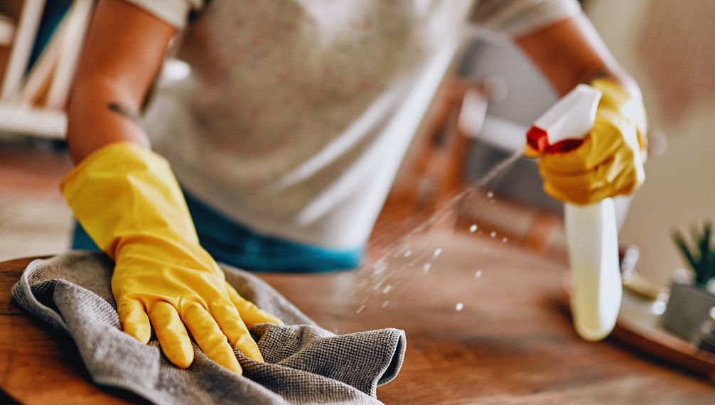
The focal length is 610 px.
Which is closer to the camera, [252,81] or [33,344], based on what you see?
[33,344]

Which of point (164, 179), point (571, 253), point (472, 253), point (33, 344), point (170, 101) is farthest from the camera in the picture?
point (472, 253)

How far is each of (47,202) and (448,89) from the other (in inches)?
78.7

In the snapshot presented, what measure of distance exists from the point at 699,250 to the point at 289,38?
0.94 meters

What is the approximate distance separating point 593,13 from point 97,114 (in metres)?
3.40

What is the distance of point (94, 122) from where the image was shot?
0.73 m

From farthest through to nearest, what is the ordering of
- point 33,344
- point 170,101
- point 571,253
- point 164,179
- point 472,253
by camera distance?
point 472,253 > point 170,101 > point 571,253 > point 164,179 > point 33,344

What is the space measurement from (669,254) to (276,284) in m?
2.83

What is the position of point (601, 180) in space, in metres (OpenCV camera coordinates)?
(0.31, -0.03, 0.77)

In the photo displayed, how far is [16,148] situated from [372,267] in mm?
2545

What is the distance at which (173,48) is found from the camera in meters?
1.85

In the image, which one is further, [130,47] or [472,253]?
[472,253]

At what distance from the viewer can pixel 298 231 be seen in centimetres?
105

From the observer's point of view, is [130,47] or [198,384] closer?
[198,384]

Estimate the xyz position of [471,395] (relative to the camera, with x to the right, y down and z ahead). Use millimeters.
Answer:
(125, 212, 674)

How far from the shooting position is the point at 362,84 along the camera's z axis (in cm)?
101

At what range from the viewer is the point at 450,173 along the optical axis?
3.33 meters

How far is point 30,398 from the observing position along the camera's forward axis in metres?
0.39

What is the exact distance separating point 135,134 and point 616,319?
0.83m

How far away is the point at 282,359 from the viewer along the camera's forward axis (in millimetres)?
548

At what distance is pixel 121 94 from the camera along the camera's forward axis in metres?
0.78

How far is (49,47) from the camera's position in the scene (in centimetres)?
258

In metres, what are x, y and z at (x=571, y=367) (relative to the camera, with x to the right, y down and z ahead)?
(0.31, 0.24, 0.88)
